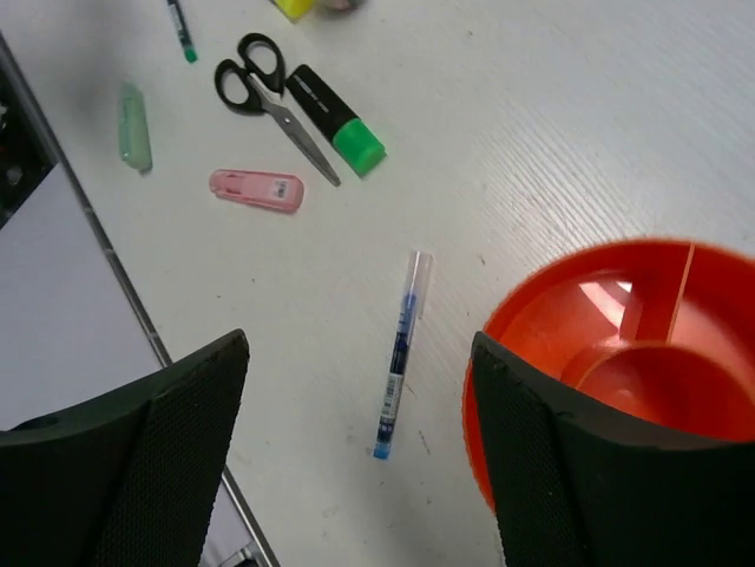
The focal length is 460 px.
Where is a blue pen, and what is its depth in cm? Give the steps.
Pixel: (420, 262)
Opposite edges: (383, 459), (423, 251)
Apparent size = sqrt((423 - 383)^2 + (459 - 251)^2) = 212 px
True size: about 14.3 cm
Depth = focal length * true size / apparent size = 460 * 14.3 / 212 = 31.0 cm
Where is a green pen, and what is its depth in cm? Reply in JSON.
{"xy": [192, 52], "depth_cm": 40.7}
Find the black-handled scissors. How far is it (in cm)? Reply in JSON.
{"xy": [257, 103], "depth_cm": 37.4}
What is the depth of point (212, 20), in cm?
40.8
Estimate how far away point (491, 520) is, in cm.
28.6
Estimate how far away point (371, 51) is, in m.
0.35
